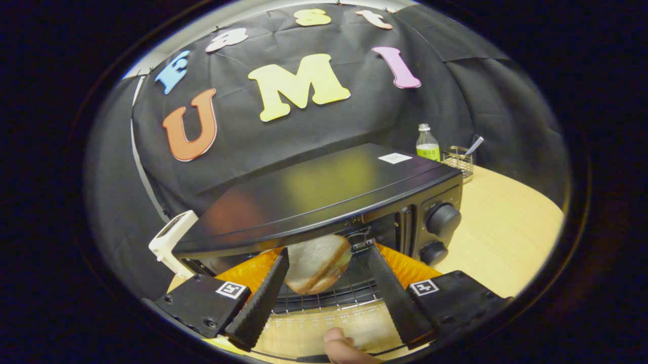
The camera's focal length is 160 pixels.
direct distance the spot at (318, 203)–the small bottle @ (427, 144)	35.1cm.
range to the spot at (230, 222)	14.7cm.
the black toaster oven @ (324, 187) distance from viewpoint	17.0cm.
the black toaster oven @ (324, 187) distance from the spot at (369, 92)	57.6cm.
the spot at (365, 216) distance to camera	10.9cm.
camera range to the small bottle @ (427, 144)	33.9cm.
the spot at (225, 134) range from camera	49.5cm.
